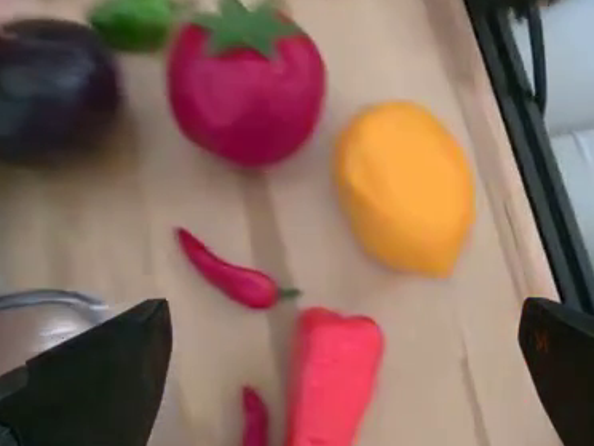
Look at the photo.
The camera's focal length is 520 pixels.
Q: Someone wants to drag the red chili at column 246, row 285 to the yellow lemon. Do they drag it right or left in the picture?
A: right
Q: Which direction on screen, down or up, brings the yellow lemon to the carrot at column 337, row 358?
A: down
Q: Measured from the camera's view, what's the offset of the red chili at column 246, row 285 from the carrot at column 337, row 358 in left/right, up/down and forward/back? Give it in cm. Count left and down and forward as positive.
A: [3.8, -2.6, 2.4]
